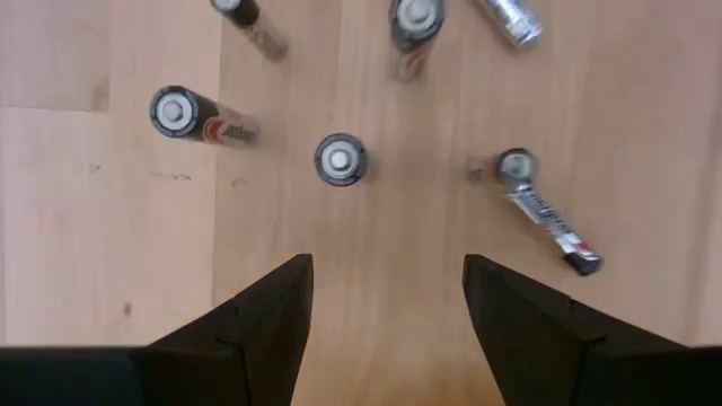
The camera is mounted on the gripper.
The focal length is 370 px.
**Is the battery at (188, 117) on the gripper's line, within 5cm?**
no

